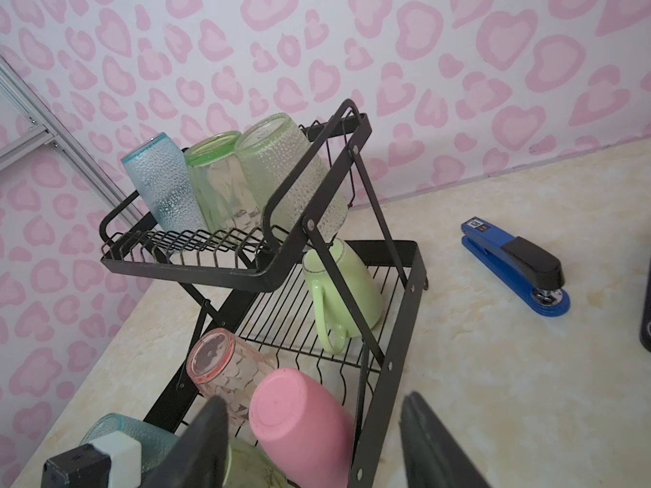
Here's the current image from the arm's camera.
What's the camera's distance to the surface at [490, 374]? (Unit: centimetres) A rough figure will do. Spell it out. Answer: thirty-five centimetres
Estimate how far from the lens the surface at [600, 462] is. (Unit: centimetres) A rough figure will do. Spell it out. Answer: twenty-eight centimetres
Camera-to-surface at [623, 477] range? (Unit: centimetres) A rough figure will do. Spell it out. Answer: twenty-seven centimetres
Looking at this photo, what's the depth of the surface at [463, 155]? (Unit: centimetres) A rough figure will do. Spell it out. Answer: fifty-eight centimetres
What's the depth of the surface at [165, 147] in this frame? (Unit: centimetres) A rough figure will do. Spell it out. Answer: thirty-five centimetres
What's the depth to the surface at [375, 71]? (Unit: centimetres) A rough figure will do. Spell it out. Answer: fifty-two centimetres
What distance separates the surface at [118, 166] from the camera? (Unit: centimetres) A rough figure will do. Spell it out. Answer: seventy-seven centimetres
